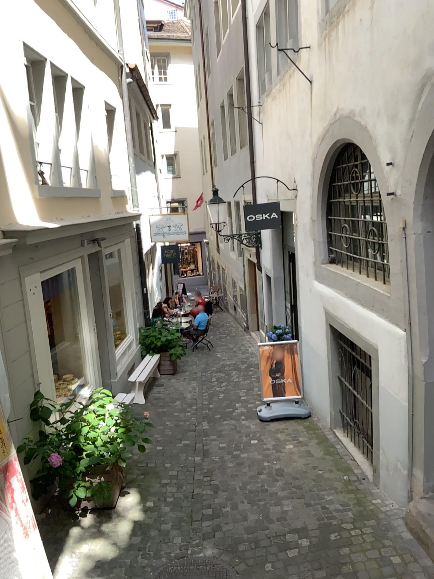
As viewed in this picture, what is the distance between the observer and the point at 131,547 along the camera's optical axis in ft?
14.2

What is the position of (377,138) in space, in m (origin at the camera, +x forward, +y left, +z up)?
(4.08, -1.35, 1.26)

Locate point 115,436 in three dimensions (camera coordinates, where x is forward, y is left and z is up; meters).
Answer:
(4.92, 1.04, -1.51)

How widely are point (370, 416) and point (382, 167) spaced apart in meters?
2.46

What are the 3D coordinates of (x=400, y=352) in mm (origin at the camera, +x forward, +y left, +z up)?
(4262, -1604, -572)

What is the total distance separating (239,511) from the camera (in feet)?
15.6

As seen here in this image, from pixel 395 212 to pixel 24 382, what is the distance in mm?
3818

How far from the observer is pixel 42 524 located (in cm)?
463

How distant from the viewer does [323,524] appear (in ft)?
14.4

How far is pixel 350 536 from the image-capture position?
416 cm

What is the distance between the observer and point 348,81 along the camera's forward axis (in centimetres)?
461

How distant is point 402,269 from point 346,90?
187 centimetres

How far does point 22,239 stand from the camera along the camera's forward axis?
4809mm

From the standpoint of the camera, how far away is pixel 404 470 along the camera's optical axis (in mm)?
4375

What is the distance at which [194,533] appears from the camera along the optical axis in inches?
177

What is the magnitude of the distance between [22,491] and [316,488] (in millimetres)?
3240
